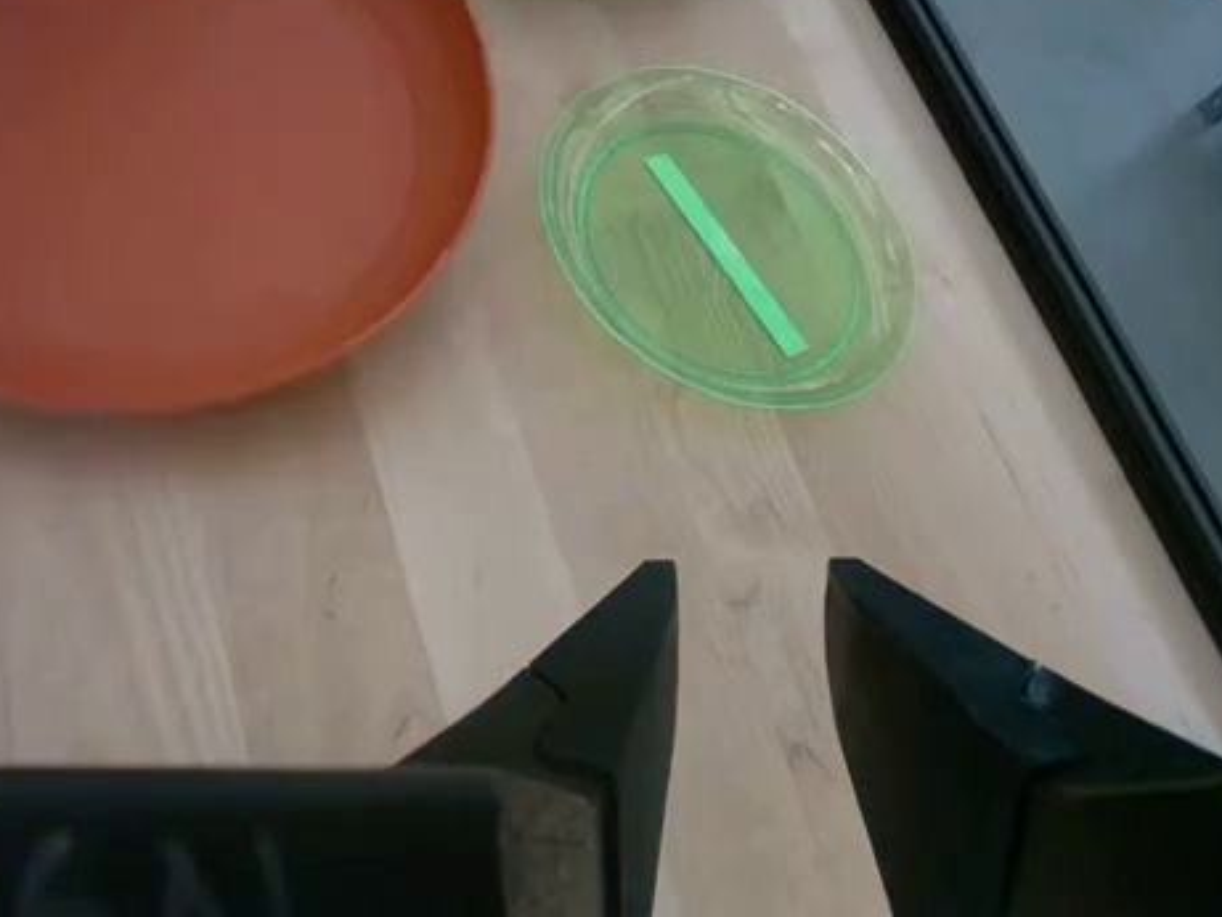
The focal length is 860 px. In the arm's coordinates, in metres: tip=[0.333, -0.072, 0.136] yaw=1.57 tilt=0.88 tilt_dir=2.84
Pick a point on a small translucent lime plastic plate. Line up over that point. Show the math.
Small translucent lime plastic plate: at (727, 239)
Going straight down, the gripper lands at: (518, 746)
Gap right in the image: about 0.068 m
Gap up in the image: about 0.193 m
Image right, in the arm's axes = (cos(yaw), sin(yaw)) = (cos(1.57), sin(1.57)) = (0.001, 1.000)
Image up, in the arm's axes = (-sin(yaw), cos(yaw)) = (-1.000, 0.001)
Move = gap right * image right + gap up * image up = 0.068 * (0.001, 1.000) + 0.193 * (-1.000, 0.001) = (-0.193, 0.068) m
Target = tip + move = (0.333, -0.072) + (-0.193, 0.068) = (0.140, -0.004) m
Length of the move = sqrt((-0.193)^2 + 0.068^2) = 0.205 m
Already lined up (within 0.02 m)? 0.205 >= 0.02, so no
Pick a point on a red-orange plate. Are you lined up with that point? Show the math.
Red-orange plate: at (149, 152)
Going straight down, the gripper lands at: (518, 746)
Gap right in the image: about -0.130 m
Gap up in the image: about 0.169 m
Image right, in the arm's axes = (cos(yaw), sin(yaw)) = (cos(1.57), sin(1.57)) = (0.001, 1.000)
Image up, in the arm's axes = (-sin(yaw), cos(yaw)) = (-1.000, 0.001)
Move = gap right * image right + gap up * image up = -0.130 * (0.001, 1.000) + 0.169 * (-1.000, 0.001) = (-0.169, -0.130) m
Target = tip + move = (0.333, -0.072) + (-0.169, -0.130) = (0.164, -0.202) m
Length of the move = sqrt((-0.169)^2 + (-0.130)^2) = 0.213 m
Lined up (within 0.02 m)? 0.213 >= 0.02, so no
